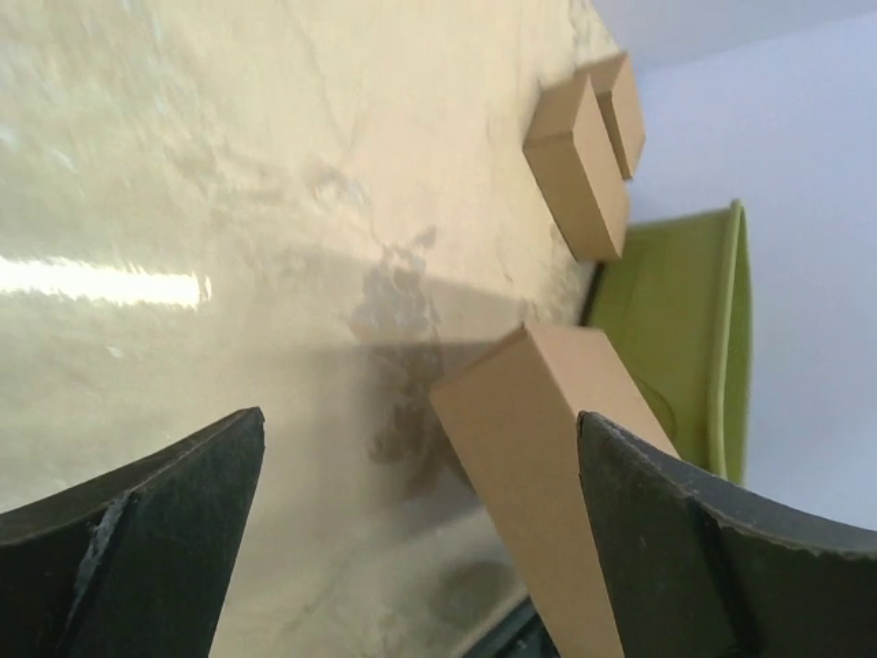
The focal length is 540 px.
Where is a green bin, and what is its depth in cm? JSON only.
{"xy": [672, 305], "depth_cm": 58.0}
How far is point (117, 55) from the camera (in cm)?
21.3
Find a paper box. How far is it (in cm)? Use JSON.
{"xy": [613, 81], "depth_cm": 58.4}
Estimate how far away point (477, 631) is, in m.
0.450
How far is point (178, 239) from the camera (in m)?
0.235
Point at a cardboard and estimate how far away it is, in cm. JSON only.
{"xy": [567, 147], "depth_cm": 50.7}
